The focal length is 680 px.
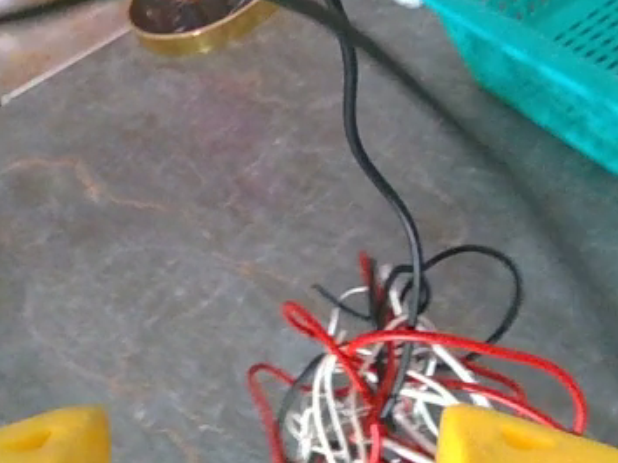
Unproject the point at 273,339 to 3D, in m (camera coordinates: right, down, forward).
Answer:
(-0.020, 0.059, 0.380)

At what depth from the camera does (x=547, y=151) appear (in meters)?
0.403

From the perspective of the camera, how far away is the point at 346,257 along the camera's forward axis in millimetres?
398

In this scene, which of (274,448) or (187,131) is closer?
(274,448)

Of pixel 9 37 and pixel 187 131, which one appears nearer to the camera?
pixel 187 131

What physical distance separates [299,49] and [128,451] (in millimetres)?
322

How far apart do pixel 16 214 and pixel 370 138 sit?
0.276 m

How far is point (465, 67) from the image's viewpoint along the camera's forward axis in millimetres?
465

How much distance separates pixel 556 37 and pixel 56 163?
1.259ft

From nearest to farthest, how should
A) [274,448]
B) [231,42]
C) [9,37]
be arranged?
[274,448] → [231,42] → [9,37]

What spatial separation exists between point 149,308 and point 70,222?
116mm

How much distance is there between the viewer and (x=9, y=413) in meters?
0.400

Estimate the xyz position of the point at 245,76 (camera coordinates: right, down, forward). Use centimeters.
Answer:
(-5.1, -12.3, 53.3)

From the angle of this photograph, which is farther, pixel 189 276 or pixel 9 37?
pixel 9 37

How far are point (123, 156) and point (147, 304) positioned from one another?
0.148 metres

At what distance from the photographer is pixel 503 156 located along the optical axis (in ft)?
1.347

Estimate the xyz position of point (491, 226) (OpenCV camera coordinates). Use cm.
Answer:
(10.0, -0.3, 38.3)

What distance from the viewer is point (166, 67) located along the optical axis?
1.879 feet

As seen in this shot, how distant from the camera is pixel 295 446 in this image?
0.338m

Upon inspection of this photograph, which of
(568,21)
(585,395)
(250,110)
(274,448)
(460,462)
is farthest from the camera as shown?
(250,110)

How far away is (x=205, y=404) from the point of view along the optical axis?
36.8 cm

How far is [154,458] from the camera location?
14.05 inches

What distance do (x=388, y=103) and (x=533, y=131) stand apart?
0.325ft
